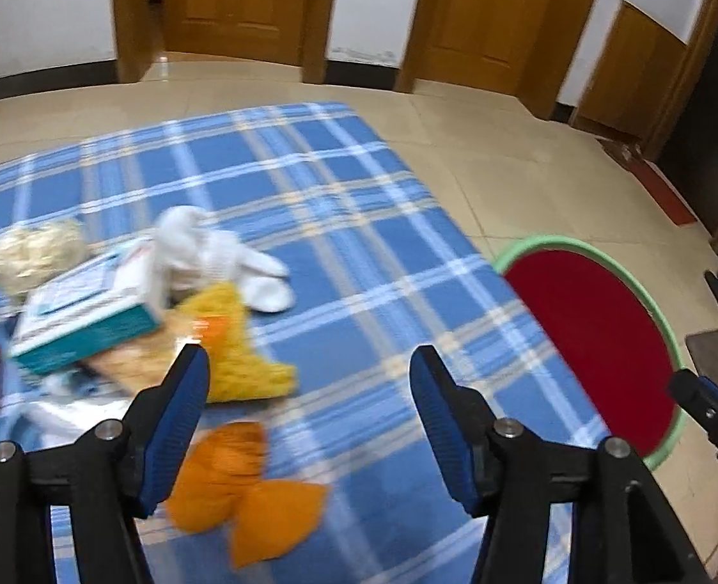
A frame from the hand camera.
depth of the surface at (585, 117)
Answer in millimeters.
Estimated at 1990 mm.
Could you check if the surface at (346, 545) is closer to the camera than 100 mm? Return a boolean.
false
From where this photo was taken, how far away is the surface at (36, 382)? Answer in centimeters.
The depth is 15.7 cm.
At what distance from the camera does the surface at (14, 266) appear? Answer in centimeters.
Somewhere near 15.8 cm.
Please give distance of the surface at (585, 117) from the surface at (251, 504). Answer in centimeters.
Roughly 262.6 cm in a straight line.
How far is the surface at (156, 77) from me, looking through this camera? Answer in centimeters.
Depth: 147.7 cm.
